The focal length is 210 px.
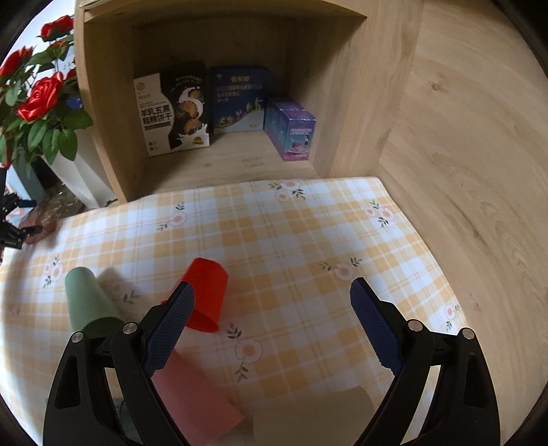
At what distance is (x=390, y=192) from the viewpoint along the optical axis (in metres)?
0.415

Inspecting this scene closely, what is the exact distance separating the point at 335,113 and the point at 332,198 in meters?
0.171

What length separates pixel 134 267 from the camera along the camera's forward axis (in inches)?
10.04

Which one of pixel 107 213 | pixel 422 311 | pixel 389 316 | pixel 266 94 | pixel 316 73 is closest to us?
pixel 389 316

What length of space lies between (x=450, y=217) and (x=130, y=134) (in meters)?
0.639

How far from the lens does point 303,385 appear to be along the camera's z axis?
0.601ft

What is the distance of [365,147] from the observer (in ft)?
1.287

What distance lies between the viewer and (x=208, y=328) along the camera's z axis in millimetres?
209

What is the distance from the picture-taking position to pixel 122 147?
30.4 cm

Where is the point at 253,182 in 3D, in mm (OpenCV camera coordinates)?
(-33, -85, 396)

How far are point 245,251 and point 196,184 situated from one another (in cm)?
21.1

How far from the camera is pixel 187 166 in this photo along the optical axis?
17.97 inches

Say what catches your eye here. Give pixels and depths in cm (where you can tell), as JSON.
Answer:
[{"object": "red cup", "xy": [206, 295], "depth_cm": 19.4}, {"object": "wooden shelf", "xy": [223, 86], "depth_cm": 46.2}, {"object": "dark green cup", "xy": [87, 302]}, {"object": "cloth", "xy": [308, 240], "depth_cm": 31.6}, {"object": "beige cup", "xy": [315, 415]}, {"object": "wooden wall", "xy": [462, 137]}]

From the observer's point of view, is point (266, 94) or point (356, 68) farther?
point (266, 94)

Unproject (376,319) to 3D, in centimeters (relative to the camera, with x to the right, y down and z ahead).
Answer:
(4.6, 4.0, 7.7)

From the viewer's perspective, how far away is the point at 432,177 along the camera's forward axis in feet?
0.971

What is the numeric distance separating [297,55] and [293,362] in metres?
0.639

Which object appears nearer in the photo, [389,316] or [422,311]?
[389,316]
